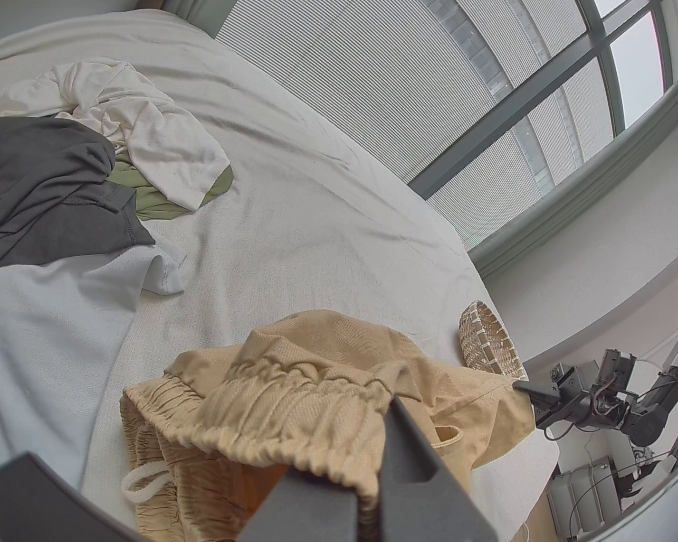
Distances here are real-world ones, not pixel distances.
| distance pixel (469, 262) to pixel (380, 116) | 0.91 metres. |
| depth to pixel (225, 161) | 0.33 metres. |
| 3D dist pixel (225, 161) to pixel (363, 219) | 0.34 metres. |
| estimated depth of pixel (469, 262) | 1.22 metres. |
